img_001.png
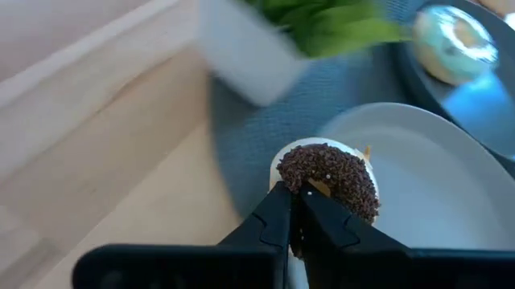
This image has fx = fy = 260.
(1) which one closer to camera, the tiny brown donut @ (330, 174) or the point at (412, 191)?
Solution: The tiny brown donut @ (330, 174).
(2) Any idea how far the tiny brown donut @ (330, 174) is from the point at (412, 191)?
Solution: 135 millimetres.
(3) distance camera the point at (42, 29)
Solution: 159 millimetres.
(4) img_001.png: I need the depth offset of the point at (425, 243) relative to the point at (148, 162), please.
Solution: 34 millimetres.
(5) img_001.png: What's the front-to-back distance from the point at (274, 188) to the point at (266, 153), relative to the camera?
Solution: 81 millimetres.
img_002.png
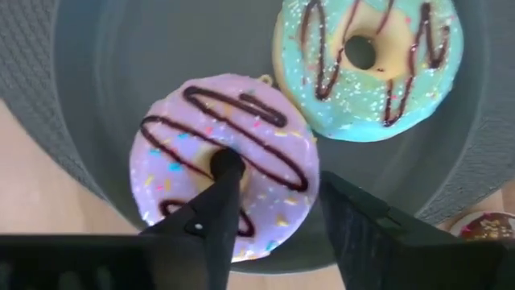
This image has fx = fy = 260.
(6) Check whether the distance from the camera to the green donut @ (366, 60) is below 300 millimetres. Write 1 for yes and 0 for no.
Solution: 1
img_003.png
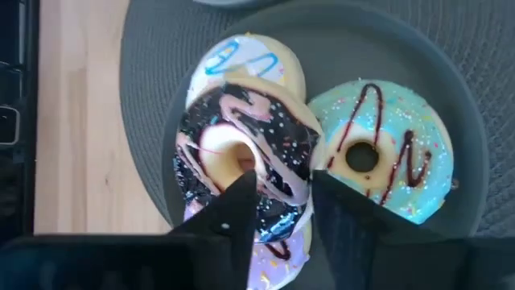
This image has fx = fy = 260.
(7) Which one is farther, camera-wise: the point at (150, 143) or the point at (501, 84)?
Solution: The point at (150, 143).
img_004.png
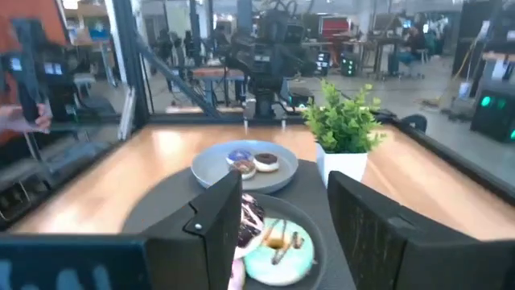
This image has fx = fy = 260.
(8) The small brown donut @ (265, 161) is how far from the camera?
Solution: 475 millimetres.
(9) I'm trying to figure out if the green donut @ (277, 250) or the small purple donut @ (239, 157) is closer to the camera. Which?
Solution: The green donut.
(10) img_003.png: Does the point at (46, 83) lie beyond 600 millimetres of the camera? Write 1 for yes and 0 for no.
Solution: 0
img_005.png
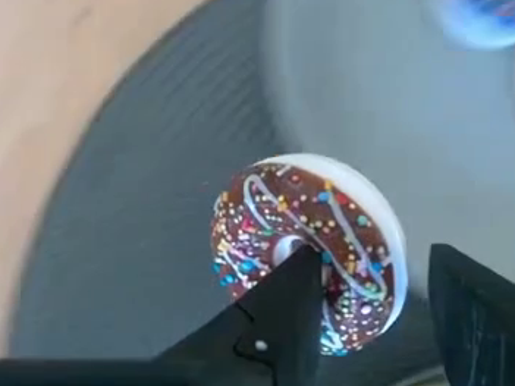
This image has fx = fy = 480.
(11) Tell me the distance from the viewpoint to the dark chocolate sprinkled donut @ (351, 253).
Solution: 96 millimetres.
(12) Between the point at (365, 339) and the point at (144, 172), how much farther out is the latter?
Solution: 68 millimetres.
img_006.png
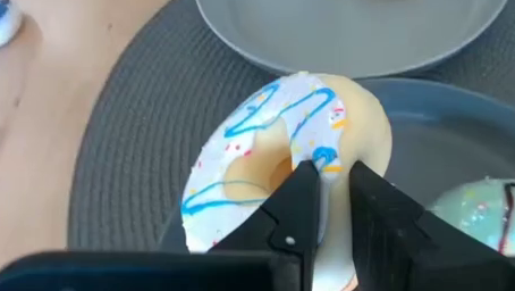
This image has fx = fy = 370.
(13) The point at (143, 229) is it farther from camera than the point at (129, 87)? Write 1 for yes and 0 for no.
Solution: 0
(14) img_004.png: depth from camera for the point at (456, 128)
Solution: 3016 millimetres.
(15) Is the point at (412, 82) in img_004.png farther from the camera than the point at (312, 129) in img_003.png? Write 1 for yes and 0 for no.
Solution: 1
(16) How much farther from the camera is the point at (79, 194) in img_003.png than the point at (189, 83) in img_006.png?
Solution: 40 millimetres.
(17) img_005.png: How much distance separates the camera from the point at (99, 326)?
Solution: 158 millimetres.
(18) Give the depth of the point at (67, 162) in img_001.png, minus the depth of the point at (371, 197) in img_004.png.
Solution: 56 millimetres.
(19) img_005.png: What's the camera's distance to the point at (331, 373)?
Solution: 154 millimetres.
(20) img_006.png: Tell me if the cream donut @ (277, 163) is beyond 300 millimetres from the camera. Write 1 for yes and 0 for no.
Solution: 0
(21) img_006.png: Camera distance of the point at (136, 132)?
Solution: 216 millimetres.
